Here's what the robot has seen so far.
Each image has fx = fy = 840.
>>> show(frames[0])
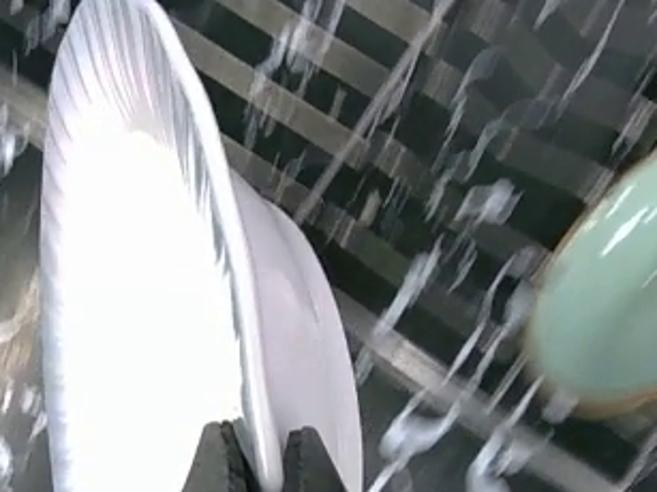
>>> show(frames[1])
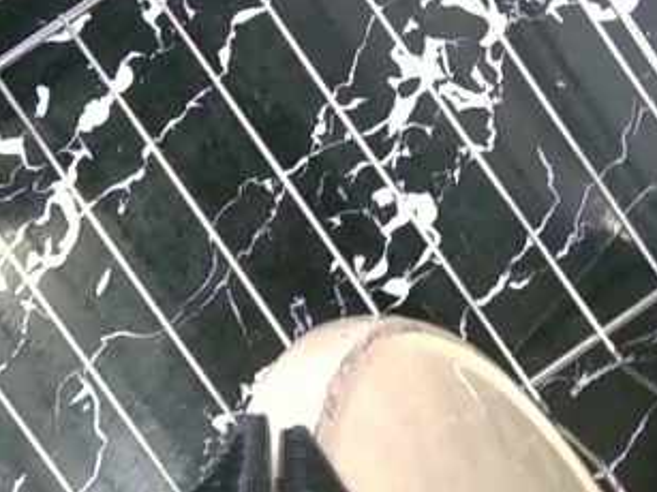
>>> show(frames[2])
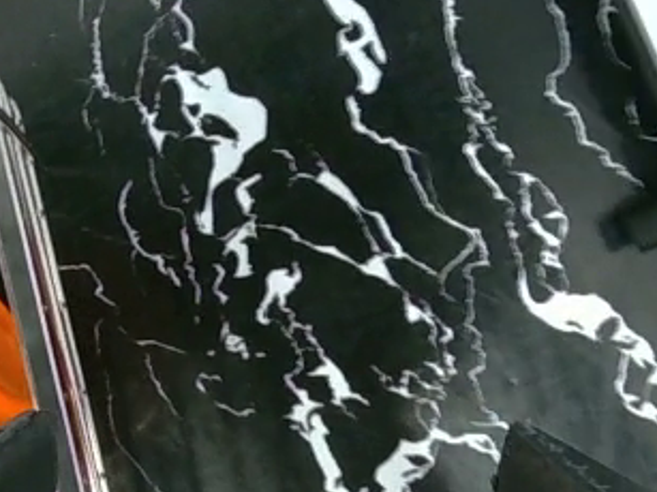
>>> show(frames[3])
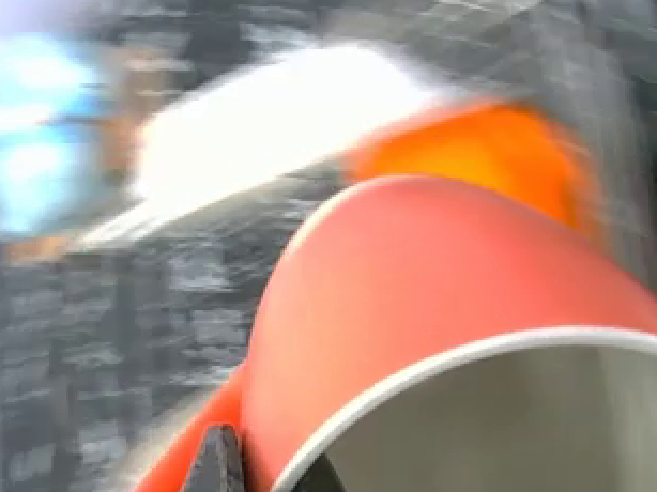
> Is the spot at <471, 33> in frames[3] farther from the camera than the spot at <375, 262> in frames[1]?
yes
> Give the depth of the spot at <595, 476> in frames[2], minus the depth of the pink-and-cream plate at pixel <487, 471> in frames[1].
-98 mm
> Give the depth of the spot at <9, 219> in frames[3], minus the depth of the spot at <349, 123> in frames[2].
413 mm
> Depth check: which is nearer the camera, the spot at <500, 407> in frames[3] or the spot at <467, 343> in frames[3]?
the spot at <467, 343> in frames[3]
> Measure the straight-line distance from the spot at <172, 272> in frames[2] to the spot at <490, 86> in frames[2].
128 mm
